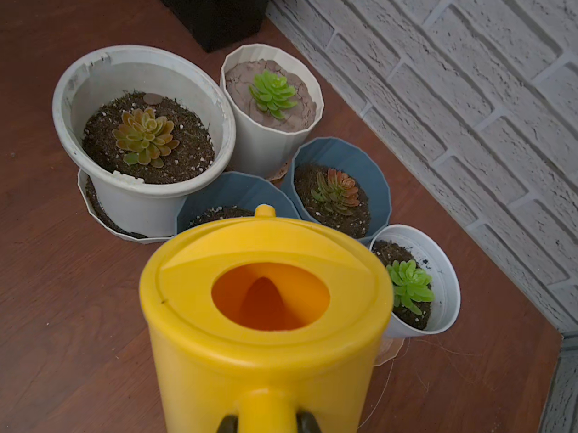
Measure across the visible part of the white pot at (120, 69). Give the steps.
Real size ≈ 16.6 cm
Opposite edges: (63, 74), (207, 184)
Size in the image = √((207 - 63)² + (184 - 74)²) = 181 px
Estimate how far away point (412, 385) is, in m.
0.465
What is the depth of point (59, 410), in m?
0.317
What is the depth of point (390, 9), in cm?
52.2
